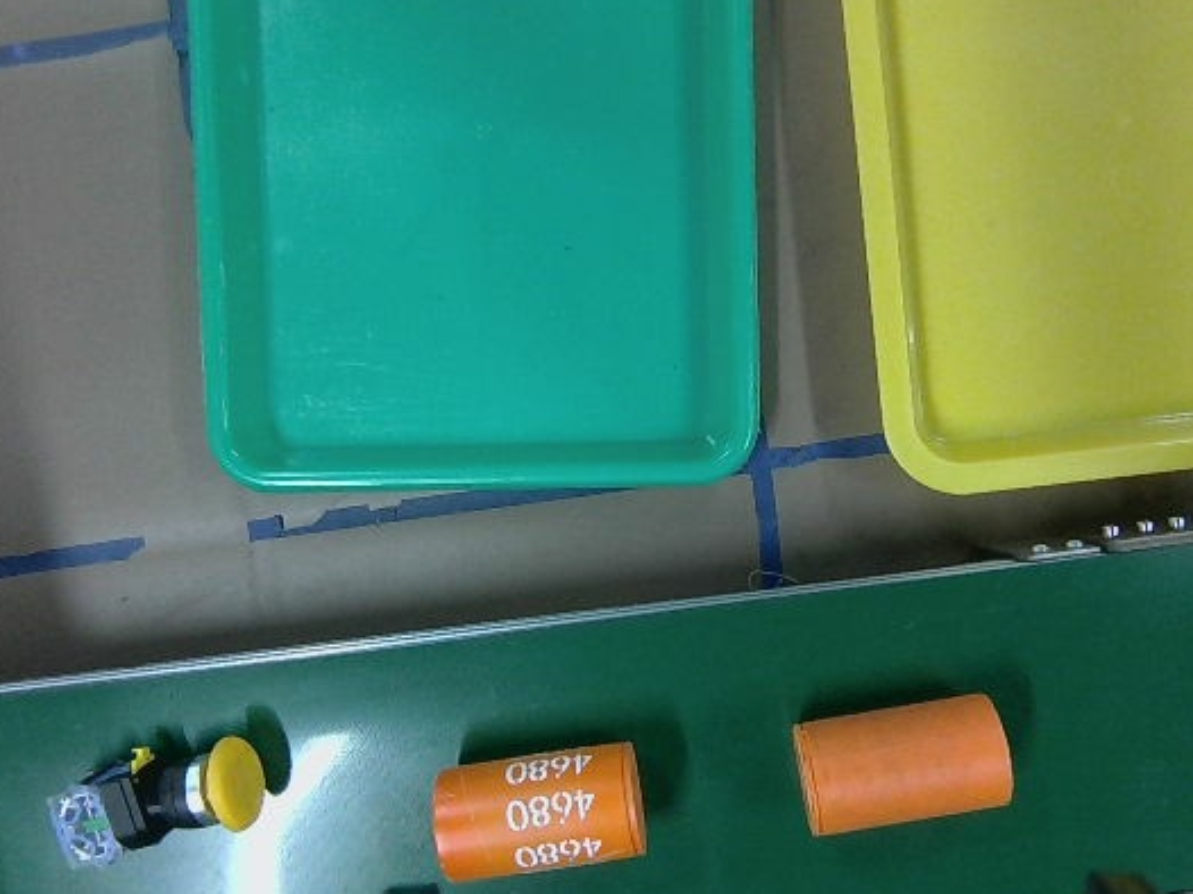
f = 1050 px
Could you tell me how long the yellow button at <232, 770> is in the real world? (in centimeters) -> That's around 3.7 cm.
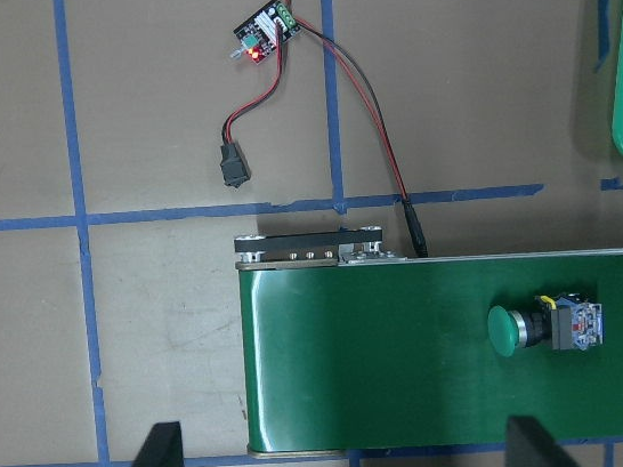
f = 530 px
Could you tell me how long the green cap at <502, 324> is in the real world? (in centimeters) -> That's around 3.8 cm.
